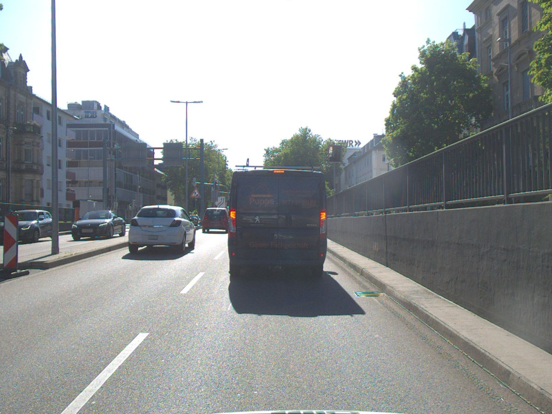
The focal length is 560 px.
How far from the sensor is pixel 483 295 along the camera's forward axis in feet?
22.9

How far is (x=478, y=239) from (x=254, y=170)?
16.6ft

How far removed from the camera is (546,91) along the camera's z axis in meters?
14.9

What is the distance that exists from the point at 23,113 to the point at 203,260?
5571 cm

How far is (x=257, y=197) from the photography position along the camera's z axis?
11.0 metres

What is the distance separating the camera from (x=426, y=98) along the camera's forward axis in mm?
39145

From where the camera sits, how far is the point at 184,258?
15.7 meters

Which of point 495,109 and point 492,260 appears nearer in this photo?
point 492,260

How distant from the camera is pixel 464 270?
25.1 ft

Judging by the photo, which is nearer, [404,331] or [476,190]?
[404,331]

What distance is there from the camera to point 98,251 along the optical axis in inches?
646

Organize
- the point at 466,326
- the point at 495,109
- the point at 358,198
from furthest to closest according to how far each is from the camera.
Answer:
1. the point at 495,109
2. the point at 358,198
3. the point at 466,326

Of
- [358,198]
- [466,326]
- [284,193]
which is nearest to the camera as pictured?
[466,326]

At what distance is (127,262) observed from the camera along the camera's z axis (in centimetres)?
1454

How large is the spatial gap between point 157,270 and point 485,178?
7930 mm

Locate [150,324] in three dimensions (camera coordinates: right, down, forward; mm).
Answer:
(-1595, 1429, 7122)

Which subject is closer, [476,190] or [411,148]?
[476,190]

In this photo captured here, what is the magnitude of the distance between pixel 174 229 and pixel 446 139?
25.2 meters

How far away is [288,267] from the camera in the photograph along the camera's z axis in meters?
11.1

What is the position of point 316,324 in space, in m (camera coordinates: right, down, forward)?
(0.53, 1.45, 7.22)

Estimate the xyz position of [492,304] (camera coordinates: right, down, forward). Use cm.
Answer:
(261, 112, 669)

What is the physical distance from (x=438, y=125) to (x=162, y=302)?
35988 millimetres

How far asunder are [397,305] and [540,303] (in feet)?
10.3
